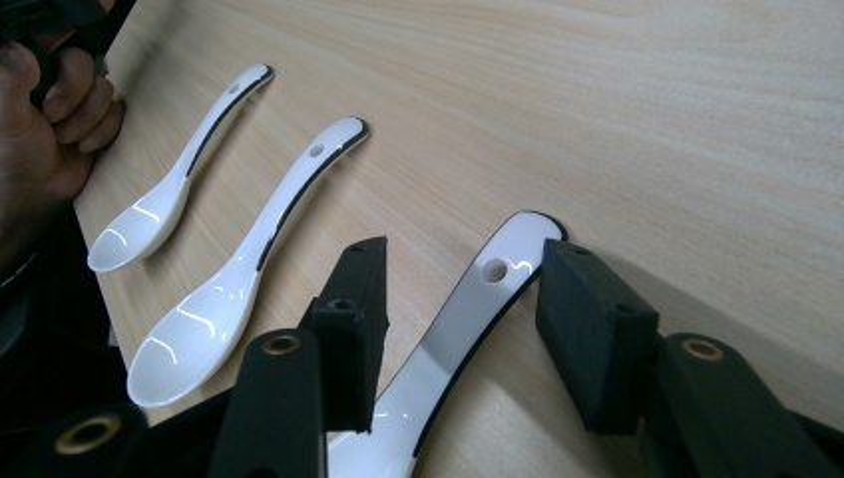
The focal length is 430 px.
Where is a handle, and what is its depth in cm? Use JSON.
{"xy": [255, 74], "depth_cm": 21.7}
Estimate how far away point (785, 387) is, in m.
0.080
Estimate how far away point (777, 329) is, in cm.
8.3
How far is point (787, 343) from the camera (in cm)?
8.2
